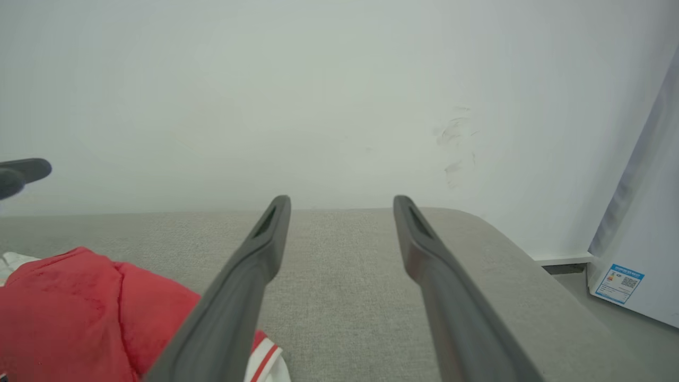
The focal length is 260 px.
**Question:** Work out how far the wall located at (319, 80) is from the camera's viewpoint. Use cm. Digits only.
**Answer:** 55.2

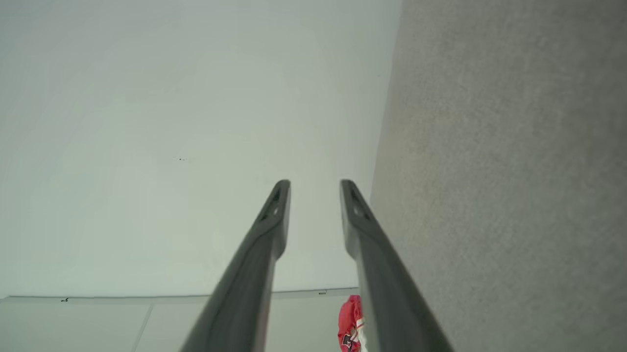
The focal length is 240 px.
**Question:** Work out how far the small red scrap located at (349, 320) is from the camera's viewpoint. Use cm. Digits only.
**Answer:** 60.3

